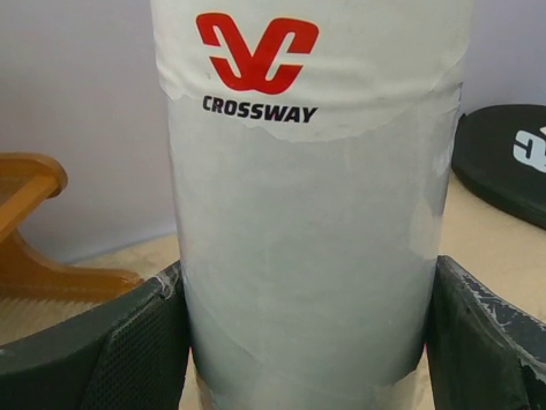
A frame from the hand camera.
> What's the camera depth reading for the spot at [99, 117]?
21.5 inches
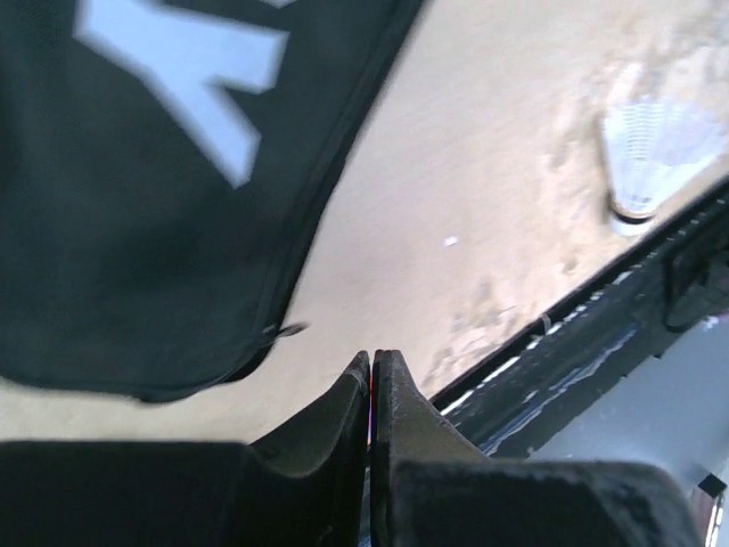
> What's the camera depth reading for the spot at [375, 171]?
8.5 inches
